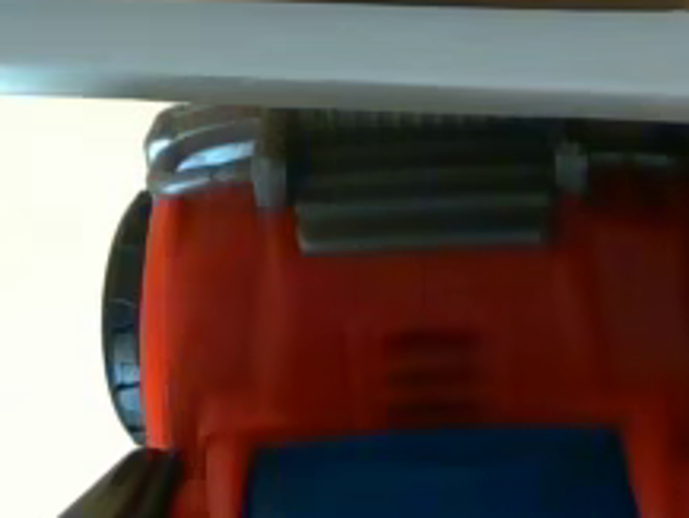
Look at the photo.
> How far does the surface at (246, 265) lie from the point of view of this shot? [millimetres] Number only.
90
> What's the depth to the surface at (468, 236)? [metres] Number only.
0.087
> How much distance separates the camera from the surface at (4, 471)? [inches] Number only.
8.0
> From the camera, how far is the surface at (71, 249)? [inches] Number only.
7.5
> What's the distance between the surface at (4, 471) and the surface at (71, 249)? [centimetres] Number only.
4.6
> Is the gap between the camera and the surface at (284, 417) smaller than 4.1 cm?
nope
